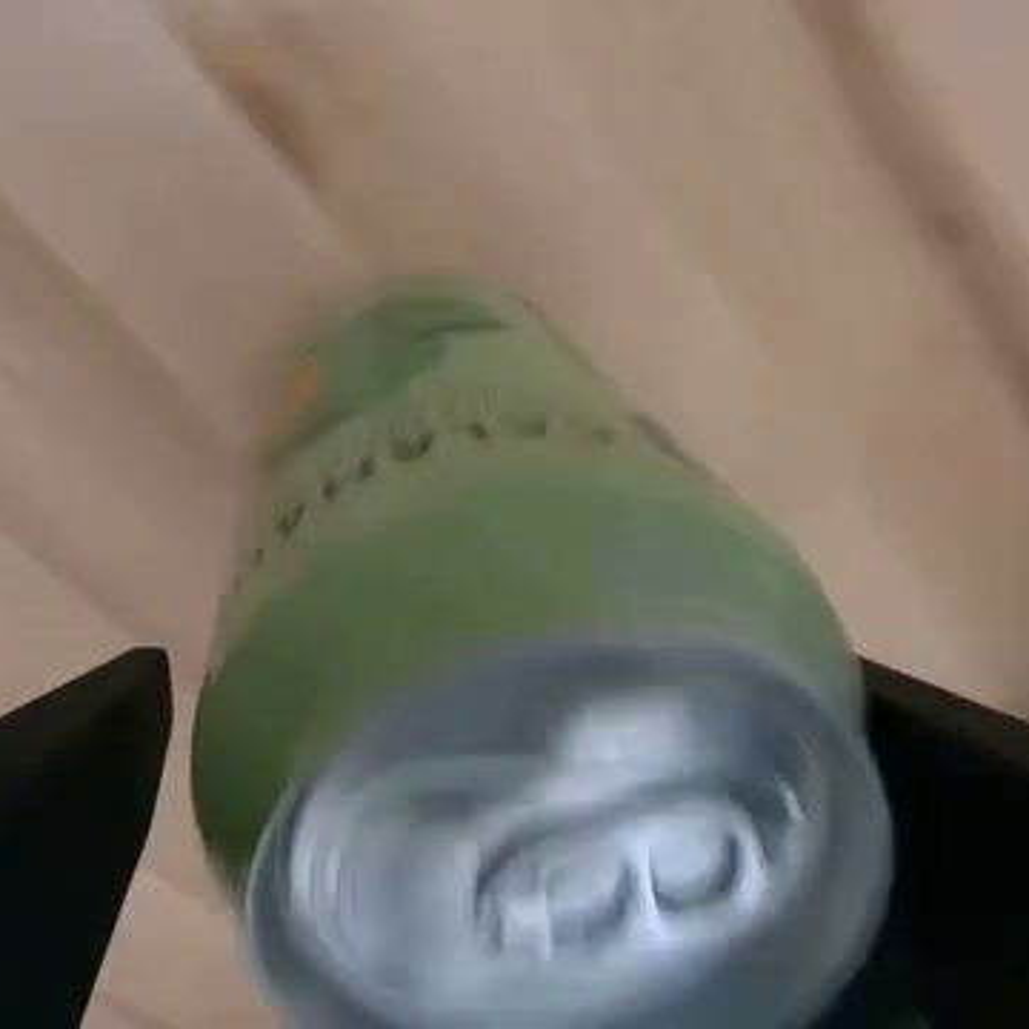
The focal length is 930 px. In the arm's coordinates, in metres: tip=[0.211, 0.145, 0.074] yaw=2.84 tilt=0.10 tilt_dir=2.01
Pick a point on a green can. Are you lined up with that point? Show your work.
Green can: at (538, 801)
Spot straight below the gripper: (490, 676)
Gap right in the image ≈ -0.003 m
Gap up in the image ≈ 0.017 m (measured in the arm's xy plane; from this camera angle, the point appears below the landing spot)
Image right, in the arm's axes = (cos(yaw), sin(yaw)) = (cos(2.84), sin(2.84)) = (-0.955, 0.297)
Image up, in the arm's axes = (-sin(yaw), cos(yaw)) = (-0.297, -0.955)
Move = gap right × image right + gap up × image up = -0.003 × (-0.955, 0.297) + 0.017 × (-0.297, -0.955) = (-0.002, -0.017) m
New position = tip + move = (0.211, 0.145) + (-0.002, -0.017) = (0.209, 0.128) m
Length of the move = √((-0.002)² + (-0.017)²) = 0.017 m
Lined up (within 0.02 m)? 0.017 < 0.02, so yes
